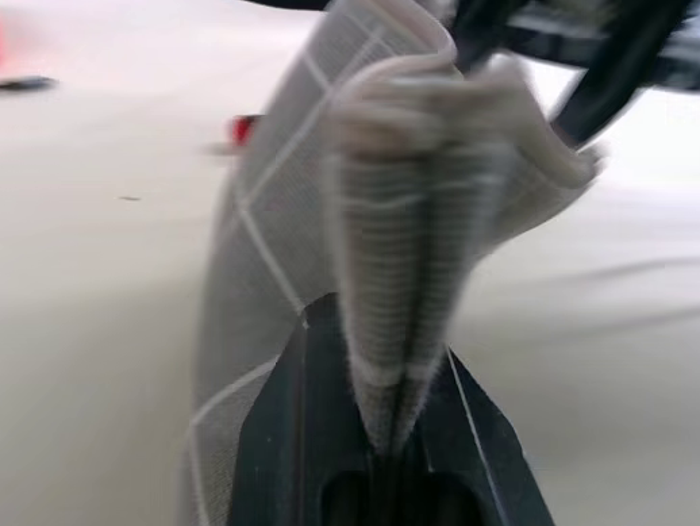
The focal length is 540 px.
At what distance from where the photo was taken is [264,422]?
2.41 inches

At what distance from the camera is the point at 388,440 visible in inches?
2.44

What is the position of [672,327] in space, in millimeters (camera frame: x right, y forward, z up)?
(129, 221, -26)

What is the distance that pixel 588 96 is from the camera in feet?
0.468

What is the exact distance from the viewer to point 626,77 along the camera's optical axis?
13.9 cm

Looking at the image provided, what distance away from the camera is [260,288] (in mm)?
110

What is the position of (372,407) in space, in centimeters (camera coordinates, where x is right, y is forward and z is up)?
(0.2, 6.3, -1.7)

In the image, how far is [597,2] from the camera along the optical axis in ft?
0.490

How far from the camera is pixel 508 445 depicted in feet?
0.202

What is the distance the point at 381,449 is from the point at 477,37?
0.137 metres

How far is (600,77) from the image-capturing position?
5.58 inches

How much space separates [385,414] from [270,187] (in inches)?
2.75

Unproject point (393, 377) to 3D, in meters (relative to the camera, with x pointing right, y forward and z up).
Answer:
(0.005, 0.062, -0.013)

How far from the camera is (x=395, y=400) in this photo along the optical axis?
0.205 feet

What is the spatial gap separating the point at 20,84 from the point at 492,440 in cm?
40.6

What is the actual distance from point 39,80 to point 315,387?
15.55 inches
